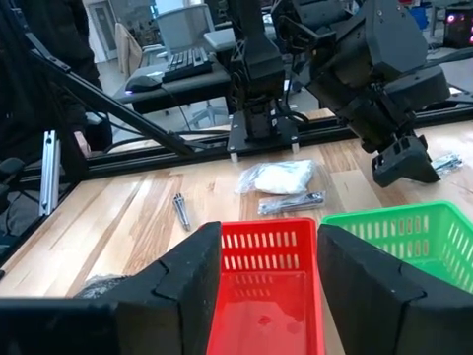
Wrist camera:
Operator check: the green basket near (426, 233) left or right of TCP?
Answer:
Right
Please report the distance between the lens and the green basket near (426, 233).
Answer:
0.286 m
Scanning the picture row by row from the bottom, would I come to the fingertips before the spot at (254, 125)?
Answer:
Yes
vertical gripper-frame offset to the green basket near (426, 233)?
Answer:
0.091 m down
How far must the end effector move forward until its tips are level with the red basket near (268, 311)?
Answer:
0.130 m
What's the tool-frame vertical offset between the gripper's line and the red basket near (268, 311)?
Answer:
0.156 m down
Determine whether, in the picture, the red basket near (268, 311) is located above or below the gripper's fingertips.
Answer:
Below
